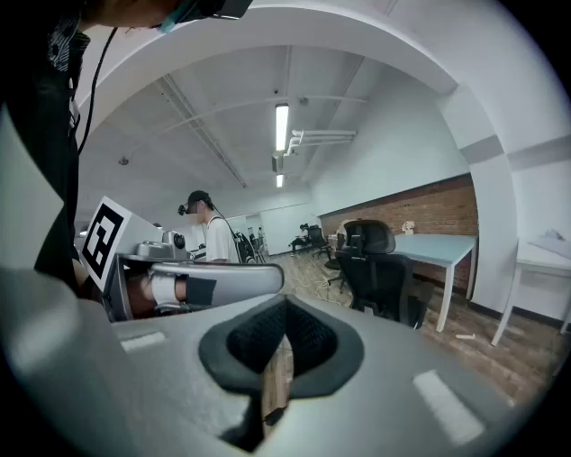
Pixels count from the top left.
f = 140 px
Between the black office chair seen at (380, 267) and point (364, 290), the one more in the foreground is the black office chair seen at (380, 267).
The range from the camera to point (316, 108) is 2.10 m.
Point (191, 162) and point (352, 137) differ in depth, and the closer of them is point (352, 137).
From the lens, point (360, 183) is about 2.66 m away.
